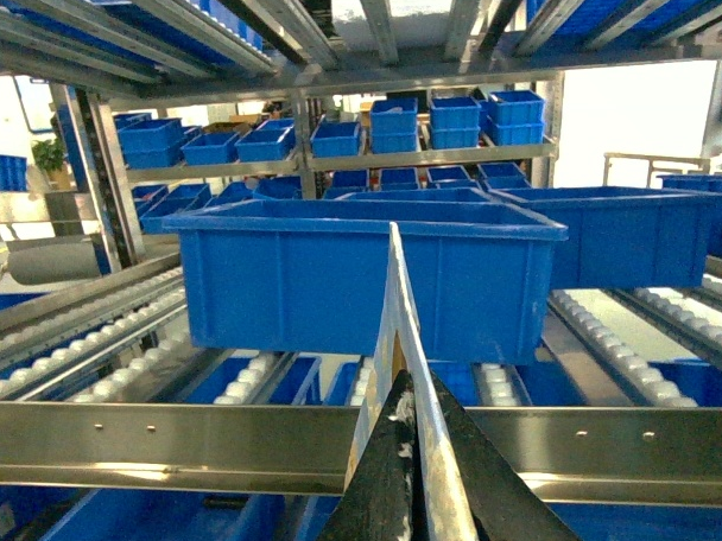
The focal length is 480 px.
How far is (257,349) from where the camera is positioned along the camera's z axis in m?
0.633

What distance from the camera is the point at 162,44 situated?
3.243 feet

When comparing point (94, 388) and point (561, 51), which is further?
point (561, 51)

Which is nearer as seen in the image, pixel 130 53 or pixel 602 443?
pixel 602 443

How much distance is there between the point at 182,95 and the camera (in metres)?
1.264

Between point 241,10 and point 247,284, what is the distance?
0.536 m

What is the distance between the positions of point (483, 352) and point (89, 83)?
106.4 cm

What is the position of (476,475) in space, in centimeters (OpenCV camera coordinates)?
(1.7, 3.0, 6.8)

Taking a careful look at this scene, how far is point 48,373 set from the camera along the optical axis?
679mm

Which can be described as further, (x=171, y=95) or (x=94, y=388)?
(x=171, y=95)

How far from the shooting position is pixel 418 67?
115.0cm

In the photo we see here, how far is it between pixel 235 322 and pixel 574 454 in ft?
1.392

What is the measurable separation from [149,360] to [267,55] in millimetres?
835

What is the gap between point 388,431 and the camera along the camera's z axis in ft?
0.251

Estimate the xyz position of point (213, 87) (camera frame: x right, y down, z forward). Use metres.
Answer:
(-0.383, -0.478, 1.253)

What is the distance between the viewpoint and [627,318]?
842mm

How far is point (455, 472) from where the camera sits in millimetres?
69

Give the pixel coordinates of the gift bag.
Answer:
(394, 299)
